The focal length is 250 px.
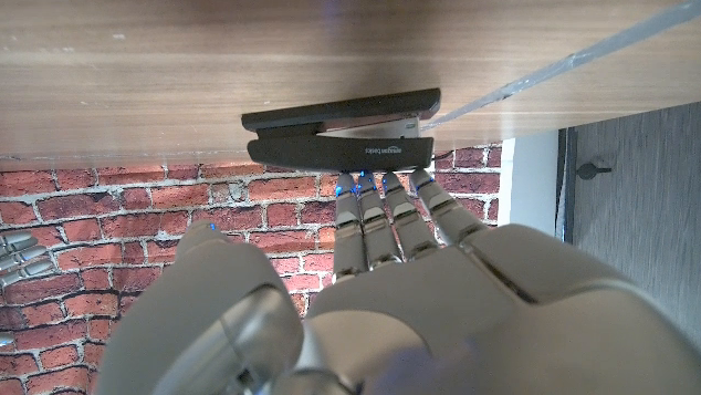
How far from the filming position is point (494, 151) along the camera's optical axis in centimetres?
73.4

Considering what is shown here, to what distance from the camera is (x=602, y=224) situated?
56.07 inches

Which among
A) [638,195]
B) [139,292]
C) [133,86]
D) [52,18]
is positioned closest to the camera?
[52,18]

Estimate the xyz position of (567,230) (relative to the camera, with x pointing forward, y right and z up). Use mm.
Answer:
(1595, 1386, -197)

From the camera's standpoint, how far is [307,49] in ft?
0.335

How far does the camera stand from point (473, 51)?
112 mm

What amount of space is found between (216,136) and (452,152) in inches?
26.34

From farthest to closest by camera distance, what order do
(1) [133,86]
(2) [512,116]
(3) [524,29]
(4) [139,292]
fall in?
(4) [139,292], (2) [512,116], (1) [133,86], (3) [524,29]

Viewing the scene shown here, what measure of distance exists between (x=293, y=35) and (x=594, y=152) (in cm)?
200.2

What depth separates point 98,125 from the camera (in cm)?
20.8

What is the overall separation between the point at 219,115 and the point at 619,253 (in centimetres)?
195.7

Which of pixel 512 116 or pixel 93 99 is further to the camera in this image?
pixel 512 116

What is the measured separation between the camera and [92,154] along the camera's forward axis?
37.9 cm

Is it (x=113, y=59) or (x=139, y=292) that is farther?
(x=139, y=292)

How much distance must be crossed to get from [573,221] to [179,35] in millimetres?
2092

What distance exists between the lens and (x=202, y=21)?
0.265 feet

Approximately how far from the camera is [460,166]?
75.8cm

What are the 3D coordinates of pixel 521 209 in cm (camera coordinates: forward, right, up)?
(165.7, 113.4, -7.7)

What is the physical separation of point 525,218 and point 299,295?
1624 mm

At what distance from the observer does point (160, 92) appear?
0.463ft

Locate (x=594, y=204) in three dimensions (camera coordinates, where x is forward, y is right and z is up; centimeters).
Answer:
(146.2, 142.0, -3.8)

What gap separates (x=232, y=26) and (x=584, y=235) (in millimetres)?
2057

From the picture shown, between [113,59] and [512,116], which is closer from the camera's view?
[113,59]
